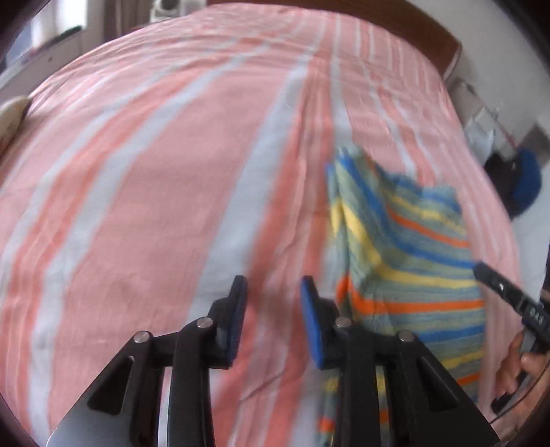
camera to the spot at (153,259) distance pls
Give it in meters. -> The camera is 0.11 m from the spot at (153,259).
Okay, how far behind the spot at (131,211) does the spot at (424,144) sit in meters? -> 0.20 m, approximately.
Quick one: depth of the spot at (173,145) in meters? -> It's roughly 0.15 m from the lens.
